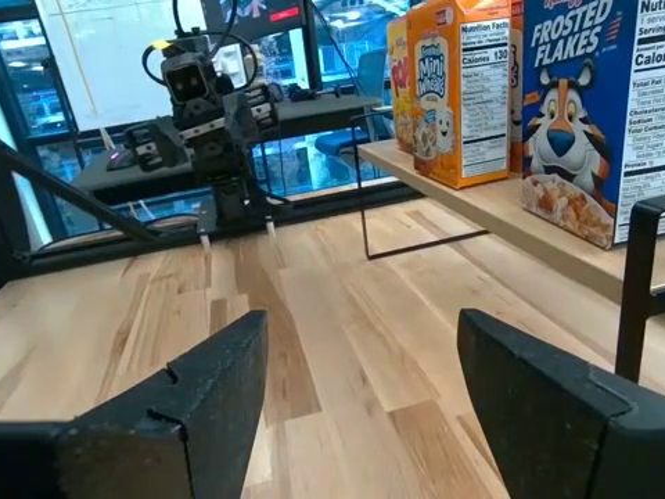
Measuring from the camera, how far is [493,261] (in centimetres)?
53.6

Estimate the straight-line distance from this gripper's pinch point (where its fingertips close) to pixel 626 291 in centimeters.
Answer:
12.3

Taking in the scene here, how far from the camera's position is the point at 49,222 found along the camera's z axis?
3454mm

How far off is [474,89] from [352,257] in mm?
339

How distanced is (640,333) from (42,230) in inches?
159.04

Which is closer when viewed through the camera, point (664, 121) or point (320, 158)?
point (664, 121)

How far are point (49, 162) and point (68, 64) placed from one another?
2.453 ft

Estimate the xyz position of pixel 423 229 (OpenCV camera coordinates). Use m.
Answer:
(0.133, -0.029, 0.662)

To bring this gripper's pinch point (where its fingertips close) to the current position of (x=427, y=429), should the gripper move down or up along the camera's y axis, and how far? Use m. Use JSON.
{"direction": "down", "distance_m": 0.106}

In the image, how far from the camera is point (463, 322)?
103 millimetres

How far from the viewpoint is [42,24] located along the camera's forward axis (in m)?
2.921

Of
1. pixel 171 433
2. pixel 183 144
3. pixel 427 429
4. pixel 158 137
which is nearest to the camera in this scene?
pixel 171 433

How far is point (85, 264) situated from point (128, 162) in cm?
50.6

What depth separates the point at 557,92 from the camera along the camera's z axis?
212mm

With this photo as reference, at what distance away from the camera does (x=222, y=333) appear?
0.090 m

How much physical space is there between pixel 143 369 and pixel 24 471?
1.401ft

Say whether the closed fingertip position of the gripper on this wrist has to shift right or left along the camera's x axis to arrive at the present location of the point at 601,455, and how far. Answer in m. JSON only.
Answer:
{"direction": "right", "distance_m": 0.027}

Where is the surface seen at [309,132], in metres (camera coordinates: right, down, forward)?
(-0.056, -0.290, 1.114)

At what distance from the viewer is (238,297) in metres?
0.536

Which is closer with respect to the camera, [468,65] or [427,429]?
[468,65]

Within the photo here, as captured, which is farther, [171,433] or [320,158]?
[320,158]

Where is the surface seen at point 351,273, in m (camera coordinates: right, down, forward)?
(0.023, 0.030, 0.558)

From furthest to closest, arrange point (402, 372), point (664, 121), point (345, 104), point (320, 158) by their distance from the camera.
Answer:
point (320, 158) > point (345, 104) > point (402, 372) > point (664, 121)

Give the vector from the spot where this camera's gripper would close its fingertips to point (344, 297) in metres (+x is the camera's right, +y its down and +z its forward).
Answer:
(0.004, 0.035, 0.394)

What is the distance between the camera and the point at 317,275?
56.6cm

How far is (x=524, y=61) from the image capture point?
23.4 centimetres

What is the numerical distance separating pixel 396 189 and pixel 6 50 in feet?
11.138
